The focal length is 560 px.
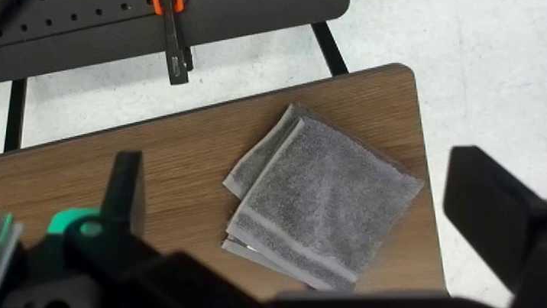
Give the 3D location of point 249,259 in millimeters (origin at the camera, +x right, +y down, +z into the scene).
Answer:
(-31, 127, 691)

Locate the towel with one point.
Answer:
(325, 199)

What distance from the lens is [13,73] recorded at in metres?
0.599

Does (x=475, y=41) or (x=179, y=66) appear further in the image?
(x=475, y=41)

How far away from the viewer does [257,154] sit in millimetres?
649

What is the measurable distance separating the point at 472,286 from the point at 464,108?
45.4 centimetres

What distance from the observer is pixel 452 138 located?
1416 mm

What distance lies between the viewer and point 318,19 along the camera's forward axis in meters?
0.618

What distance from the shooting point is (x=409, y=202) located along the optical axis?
659 mm

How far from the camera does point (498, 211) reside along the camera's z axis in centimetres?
14.4

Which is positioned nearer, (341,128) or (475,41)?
(341,128)

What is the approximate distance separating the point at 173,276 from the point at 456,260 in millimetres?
1480

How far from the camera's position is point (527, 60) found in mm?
1371

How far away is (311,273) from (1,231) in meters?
0.599

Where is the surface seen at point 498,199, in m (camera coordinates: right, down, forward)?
(0.053, 0.010, 0.143)

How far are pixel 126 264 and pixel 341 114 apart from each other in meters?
0.562

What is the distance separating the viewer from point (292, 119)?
2.085ft

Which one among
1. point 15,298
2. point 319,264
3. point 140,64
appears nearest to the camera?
point 15,298
